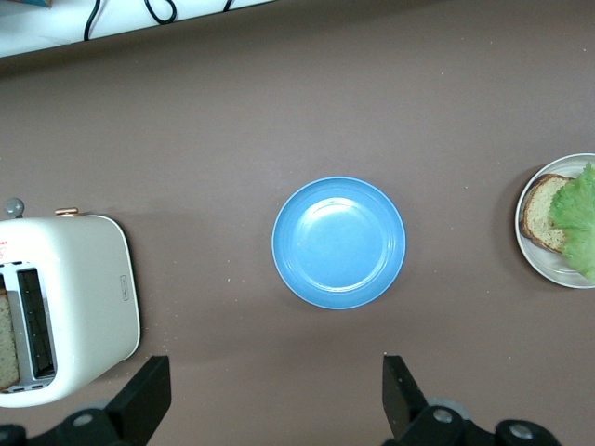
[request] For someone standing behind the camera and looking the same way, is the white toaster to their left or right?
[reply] Left.
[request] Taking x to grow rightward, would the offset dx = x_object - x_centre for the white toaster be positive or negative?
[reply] Negative.
